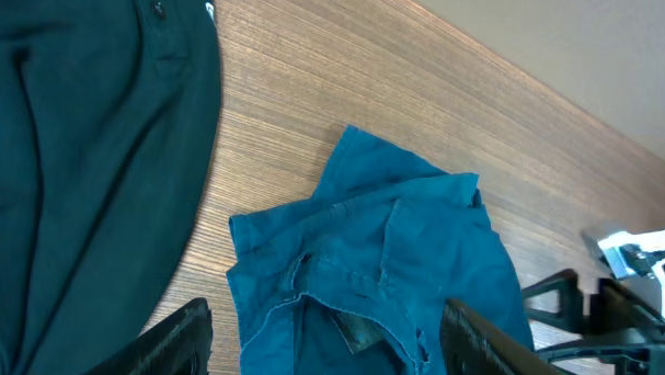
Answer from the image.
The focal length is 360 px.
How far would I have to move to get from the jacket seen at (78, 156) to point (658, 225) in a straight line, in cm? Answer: 79.8 cm
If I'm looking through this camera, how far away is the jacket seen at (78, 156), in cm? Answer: 21.9 cm
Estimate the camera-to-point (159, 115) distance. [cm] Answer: 25.9 cm
